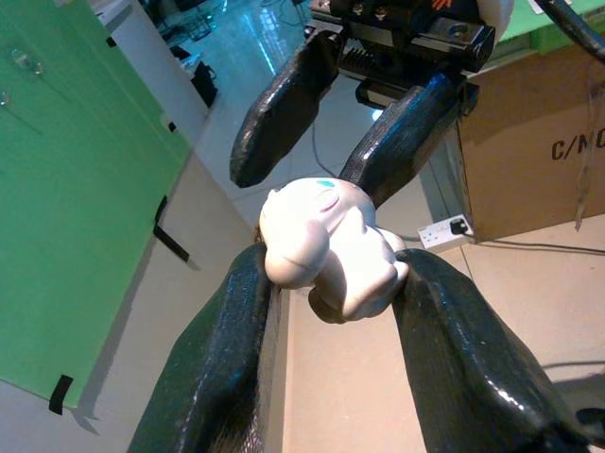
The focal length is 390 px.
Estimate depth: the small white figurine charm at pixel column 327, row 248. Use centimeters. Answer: 8.3
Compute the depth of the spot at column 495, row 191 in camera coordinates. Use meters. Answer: 0.875
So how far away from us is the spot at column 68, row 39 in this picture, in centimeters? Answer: 59.2
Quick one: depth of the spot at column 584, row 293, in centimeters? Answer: 81.1
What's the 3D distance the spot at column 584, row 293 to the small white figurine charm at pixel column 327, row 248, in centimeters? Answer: 94.2
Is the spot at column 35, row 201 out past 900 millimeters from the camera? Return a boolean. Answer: false
